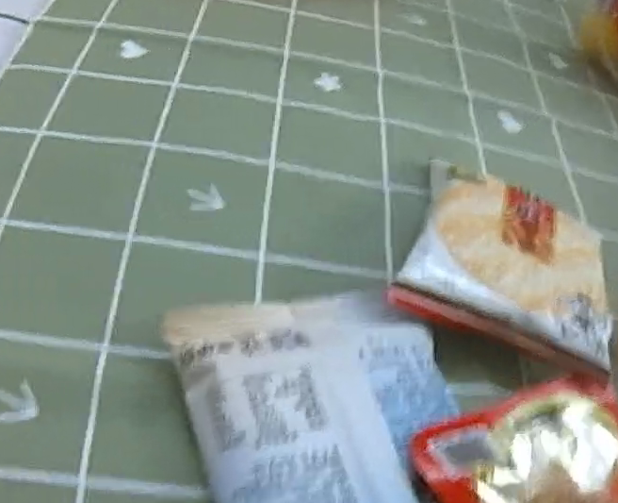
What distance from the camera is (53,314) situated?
0.746 feet

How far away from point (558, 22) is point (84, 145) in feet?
1.190

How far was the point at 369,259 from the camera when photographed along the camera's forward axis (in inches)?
10.81

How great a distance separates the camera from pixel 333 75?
0.359m

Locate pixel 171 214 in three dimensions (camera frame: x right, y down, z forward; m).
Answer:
(-0.053, -0.015, 0.269)

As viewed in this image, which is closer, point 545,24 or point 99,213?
point 99,213

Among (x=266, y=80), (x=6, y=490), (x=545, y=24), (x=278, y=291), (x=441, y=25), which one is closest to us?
(x=6, y=490)

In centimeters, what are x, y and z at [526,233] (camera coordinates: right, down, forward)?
(8.7, -0.9, 27.6)

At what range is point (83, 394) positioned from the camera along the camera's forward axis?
0.210m

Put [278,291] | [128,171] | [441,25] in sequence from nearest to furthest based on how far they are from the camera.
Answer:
[278,291] < [128,171] < [441,25]

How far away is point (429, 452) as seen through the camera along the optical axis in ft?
0.657

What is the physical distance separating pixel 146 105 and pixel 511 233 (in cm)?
16.9

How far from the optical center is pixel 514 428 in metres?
0.210

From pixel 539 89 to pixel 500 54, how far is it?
0.120ft

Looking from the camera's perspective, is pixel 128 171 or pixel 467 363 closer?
pixel 467 363

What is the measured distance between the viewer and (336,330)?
0.751ft

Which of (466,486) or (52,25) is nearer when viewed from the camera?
(466,486)

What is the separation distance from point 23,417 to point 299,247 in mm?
121

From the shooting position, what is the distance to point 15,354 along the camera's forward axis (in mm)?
214

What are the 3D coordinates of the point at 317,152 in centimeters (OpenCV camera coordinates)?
(0.3, -4.4, 31.2)

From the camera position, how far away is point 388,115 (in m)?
0.345

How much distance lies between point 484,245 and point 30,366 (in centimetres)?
16.8

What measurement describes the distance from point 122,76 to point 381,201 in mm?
138
